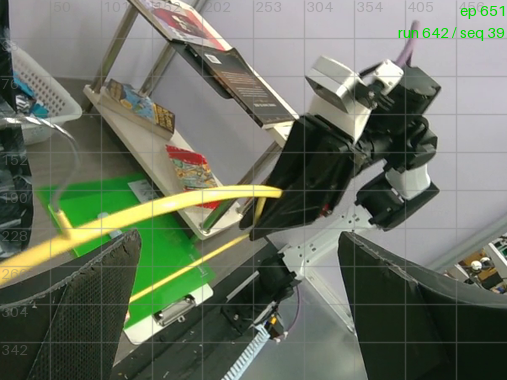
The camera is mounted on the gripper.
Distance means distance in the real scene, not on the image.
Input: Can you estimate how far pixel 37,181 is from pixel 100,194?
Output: 11.7 centimetres
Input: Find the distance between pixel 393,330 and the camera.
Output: 9.5 centimetres
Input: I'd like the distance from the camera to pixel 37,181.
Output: 62.5 centimetres
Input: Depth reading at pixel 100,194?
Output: 69.7 centimetres
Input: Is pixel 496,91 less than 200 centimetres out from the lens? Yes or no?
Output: Yes
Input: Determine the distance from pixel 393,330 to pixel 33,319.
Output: 9.2 centimetres
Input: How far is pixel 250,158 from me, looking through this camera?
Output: 104.7 centimetres
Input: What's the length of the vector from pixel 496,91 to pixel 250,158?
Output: 64.6 centimetres
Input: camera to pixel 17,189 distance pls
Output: 42.4 centimetres
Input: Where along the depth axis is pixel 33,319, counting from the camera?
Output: 6.9 centimetres
